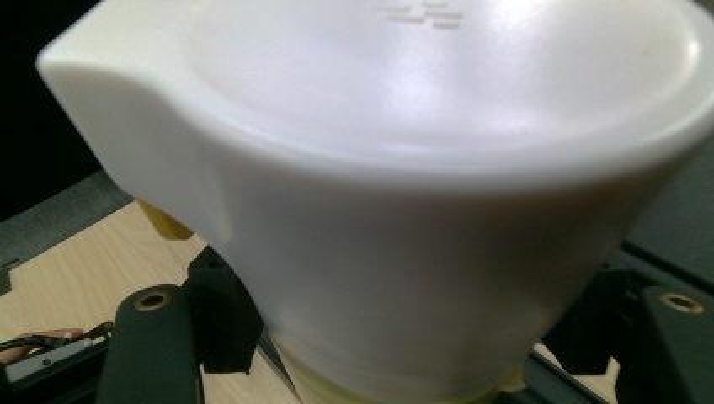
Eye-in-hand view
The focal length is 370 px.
Input: Tell me the distance from the viewpoint to the point at column 39, row 192.
Output: The camera depth at the point at column 39, row 192 is 119.9 cm.
Input: Tell me the distance from the viewpoint to the point at column 36, row 31.
Output: The camera depth at the point at column 36, row 31 is 97.8 cm.
Input: Tell me the distance from the viewpoint to the point at column 711, row 249.
Output: The camera depth at the point at column 711, row 249 is 43.6 cm.
